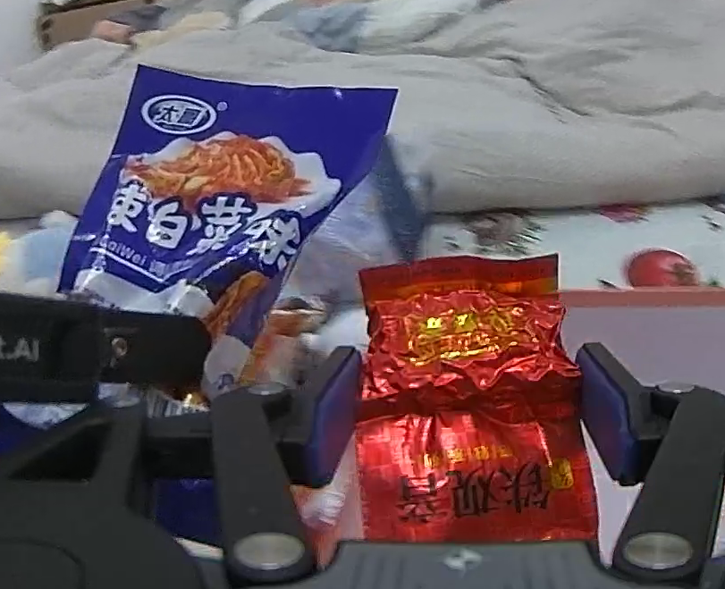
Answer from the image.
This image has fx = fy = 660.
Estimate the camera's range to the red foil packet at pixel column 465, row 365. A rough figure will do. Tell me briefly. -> Roughly 0.14 m from the viewpoint.
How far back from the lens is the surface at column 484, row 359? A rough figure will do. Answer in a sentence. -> The surface at column 484, row 359 sits about 0.14 m away.
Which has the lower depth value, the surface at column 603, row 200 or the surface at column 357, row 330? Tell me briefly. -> Going with the surface at column 357, row 330.
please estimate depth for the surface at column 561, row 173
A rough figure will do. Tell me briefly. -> 0.62 m or so.
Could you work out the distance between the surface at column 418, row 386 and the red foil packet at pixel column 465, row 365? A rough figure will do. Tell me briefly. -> Around 0.01 m, point to point.
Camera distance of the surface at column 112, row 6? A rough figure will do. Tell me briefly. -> 1.68 m.
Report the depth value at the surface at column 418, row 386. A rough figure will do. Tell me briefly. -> Roughly 0.14 m.
